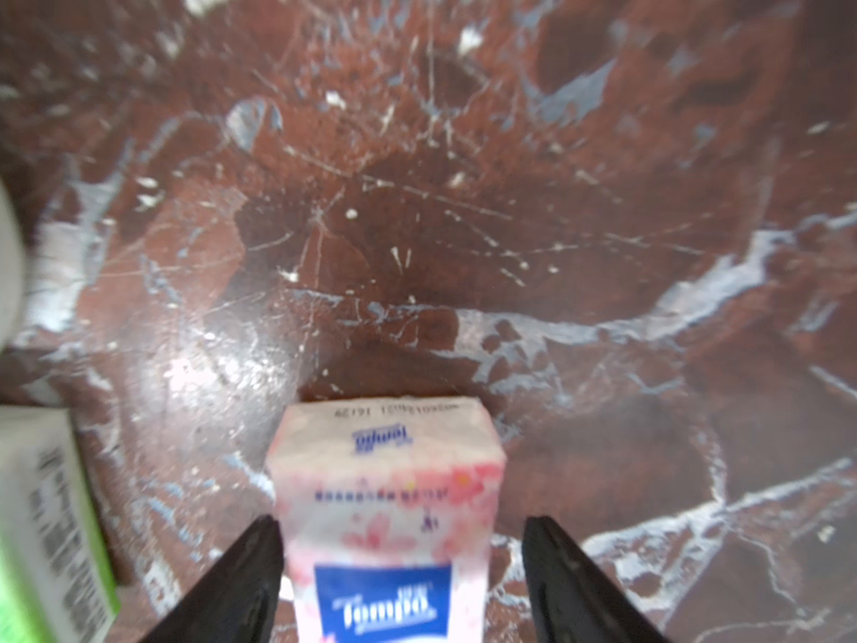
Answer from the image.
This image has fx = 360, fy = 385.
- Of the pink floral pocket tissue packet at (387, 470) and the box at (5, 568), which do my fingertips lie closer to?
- The pink floral pocket tissue packet.
